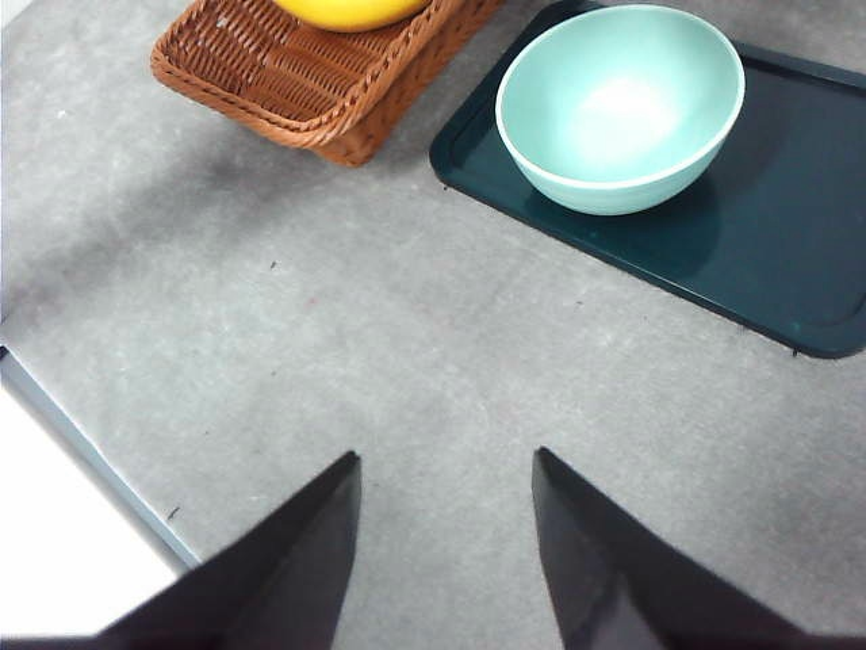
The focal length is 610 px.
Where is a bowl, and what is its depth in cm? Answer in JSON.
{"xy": [621, 110], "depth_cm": 35.8}
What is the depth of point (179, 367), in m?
0.379
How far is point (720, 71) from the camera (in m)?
0.308
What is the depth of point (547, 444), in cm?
29.9
